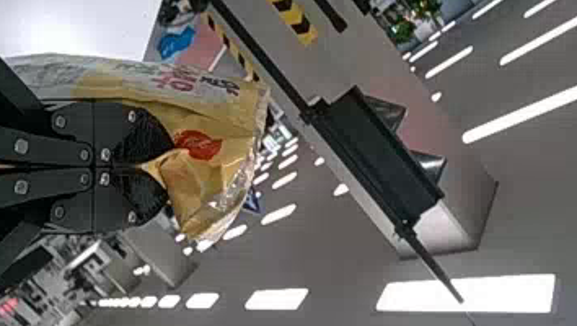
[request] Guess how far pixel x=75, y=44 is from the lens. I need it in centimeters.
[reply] 57.2 centimeters
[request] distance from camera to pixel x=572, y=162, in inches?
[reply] 103.1 inches
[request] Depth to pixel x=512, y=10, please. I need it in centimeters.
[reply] 826.1 centimeters
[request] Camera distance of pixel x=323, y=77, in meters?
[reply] 2.516 meters
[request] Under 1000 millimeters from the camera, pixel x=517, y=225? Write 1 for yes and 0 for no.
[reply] 0
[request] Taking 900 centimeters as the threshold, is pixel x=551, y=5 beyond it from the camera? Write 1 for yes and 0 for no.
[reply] 0
